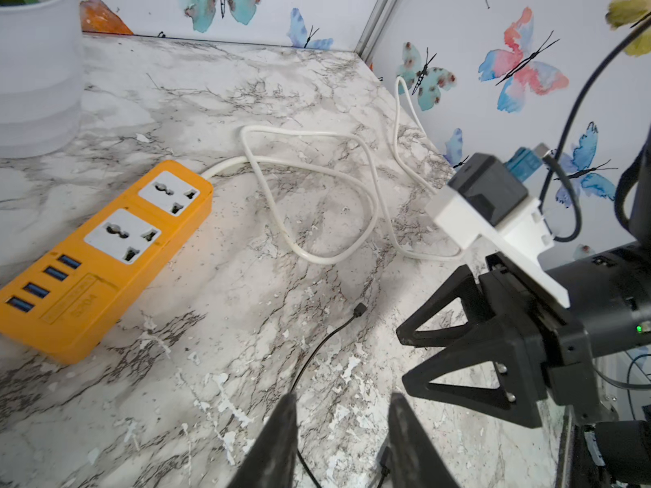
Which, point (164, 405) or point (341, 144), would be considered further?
point (341, 144)

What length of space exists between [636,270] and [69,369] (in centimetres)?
35.0

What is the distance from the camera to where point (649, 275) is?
142 millimetres

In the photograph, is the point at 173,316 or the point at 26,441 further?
the point at 173,316

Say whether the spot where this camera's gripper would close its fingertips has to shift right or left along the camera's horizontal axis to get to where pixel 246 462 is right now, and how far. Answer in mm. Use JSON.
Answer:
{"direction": "left", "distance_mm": 25}

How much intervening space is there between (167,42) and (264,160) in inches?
8.07

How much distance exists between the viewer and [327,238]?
33.3cm

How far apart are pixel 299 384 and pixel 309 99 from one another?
1.336 ft

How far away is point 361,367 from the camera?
0.27 metres

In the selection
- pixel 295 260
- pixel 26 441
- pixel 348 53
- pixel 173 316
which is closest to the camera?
pixel 26 441

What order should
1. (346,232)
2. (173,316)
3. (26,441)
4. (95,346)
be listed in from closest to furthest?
1. (26,441)
2. (95,346)
3. (173,316)
4. (346,232)

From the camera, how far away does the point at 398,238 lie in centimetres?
38.8

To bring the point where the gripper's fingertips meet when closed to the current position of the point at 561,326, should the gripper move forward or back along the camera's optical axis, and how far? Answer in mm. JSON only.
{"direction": "forward", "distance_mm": 44}

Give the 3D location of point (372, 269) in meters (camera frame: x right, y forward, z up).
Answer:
(0.060, 0.340, -0.030)

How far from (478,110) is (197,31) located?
532 mm

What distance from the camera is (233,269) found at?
264mm

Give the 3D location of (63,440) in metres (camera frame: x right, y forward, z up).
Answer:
(-0.155, 0.168, -0.109)

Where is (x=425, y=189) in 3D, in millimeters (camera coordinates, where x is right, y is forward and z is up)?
(183, 488, 91)

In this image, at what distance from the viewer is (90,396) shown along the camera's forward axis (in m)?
0.18

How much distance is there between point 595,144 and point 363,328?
53.6 cm

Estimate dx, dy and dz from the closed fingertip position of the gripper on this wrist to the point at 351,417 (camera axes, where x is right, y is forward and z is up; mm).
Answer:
(19, 149, -94)

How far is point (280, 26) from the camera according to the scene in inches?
19.67

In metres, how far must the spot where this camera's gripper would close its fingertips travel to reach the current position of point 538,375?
0.11

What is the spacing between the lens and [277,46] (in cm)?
52.2

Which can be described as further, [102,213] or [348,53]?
[348,53]

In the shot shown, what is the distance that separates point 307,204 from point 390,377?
0.21 metres

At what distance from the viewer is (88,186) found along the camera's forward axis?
246 mm
